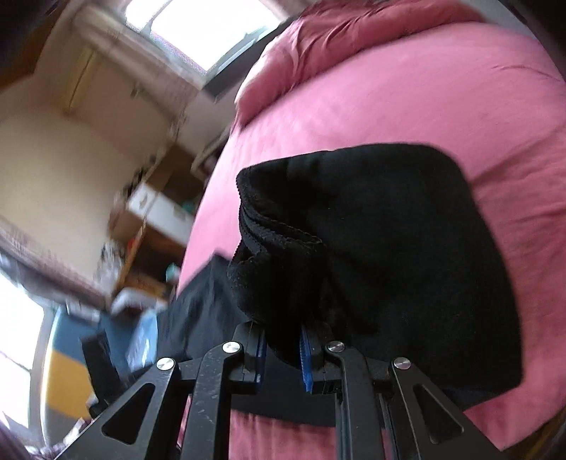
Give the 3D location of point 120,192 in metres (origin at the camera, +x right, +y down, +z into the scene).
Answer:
(-1.560, -0.523, 1.650)

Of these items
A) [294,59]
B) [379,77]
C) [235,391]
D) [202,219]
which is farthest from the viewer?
[294,59]

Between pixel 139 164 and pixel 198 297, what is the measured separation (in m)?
2.34

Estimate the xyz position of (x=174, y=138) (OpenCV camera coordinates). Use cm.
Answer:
(-99.5, -100.0, 167.2)

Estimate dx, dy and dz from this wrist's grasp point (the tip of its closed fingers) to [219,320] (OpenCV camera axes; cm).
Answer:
(-9.5, 7.7, 18.1)

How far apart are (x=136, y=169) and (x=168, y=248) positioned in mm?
1242

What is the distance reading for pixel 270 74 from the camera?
2.603 ft

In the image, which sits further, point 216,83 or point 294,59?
point 216,83

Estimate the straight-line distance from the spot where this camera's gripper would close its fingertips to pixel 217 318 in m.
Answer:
0.22

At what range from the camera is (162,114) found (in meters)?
1.56

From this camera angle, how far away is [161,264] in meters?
1.57

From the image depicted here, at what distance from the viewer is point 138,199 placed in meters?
1.34

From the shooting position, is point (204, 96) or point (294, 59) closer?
point (294, 59)

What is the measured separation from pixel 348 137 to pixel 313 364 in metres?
0.38

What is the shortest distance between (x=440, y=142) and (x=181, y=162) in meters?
2.21

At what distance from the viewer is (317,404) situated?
0.17 metres

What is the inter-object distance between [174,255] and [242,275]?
1.55 meters

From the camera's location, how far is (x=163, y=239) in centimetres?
140.2

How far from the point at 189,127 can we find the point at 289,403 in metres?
2.04

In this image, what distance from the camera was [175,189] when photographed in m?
2.09

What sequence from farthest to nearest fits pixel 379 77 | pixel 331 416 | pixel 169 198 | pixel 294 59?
pixel 169 198 → pixel 294 59 → pixel 379 77 → pixel 331 416

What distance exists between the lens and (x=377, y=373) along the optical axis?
6.2 centimetres

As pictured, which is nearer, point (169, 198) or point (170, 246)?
point (170, 246)

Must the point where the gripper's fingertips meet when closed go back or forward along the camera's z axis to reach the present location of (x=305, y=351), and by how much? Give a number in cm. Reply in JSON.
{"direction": "back", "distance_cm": 5.4}

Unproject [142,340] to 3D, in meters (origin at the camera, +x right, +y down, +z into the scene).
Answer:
(-0.713, 0.484, 0.876)

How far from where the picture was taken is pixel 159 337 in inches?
17.49

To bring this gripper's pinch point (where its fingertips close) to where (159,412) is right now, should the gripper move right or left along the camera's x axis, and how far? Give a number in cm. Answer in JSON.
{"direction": "left", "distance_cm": 3.6}
